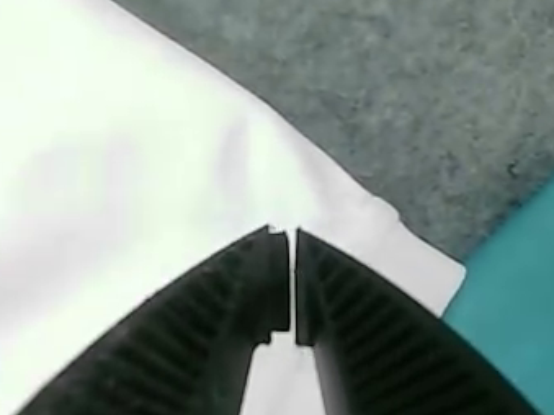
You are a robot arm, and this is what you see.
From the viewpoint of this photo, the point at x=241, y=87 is 16.1 centimetres away.
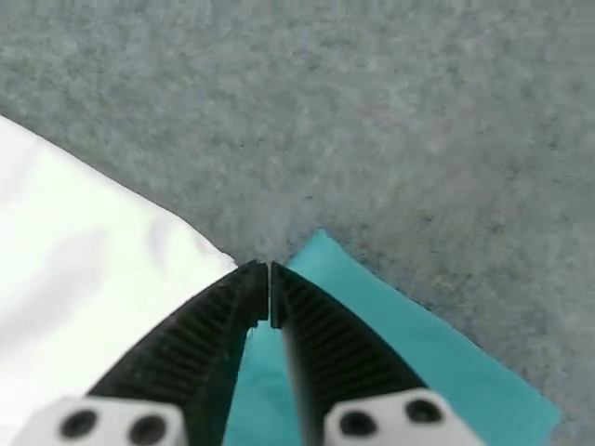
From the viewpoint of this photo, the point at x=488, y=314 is 24.7 centimetres away.
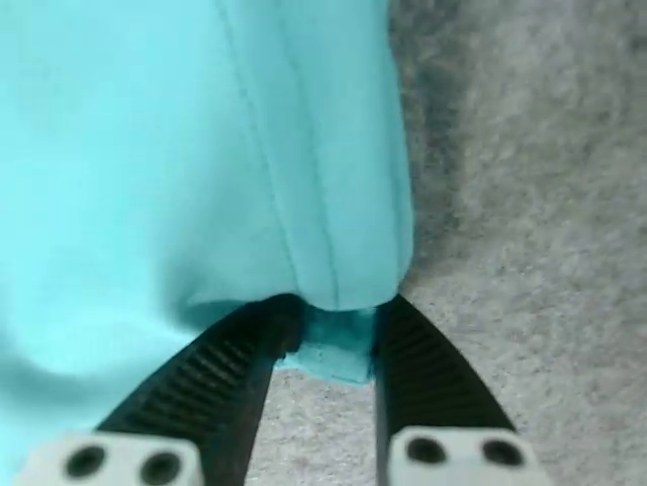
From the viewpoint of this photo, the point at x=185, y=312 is 12.3 centimetres away.
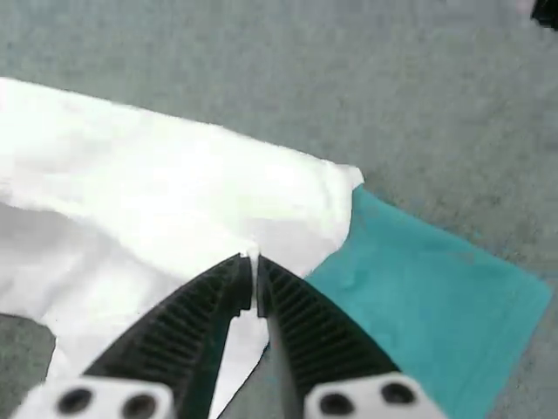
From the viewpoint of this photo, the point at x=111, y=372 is 8.0 centimetres away.
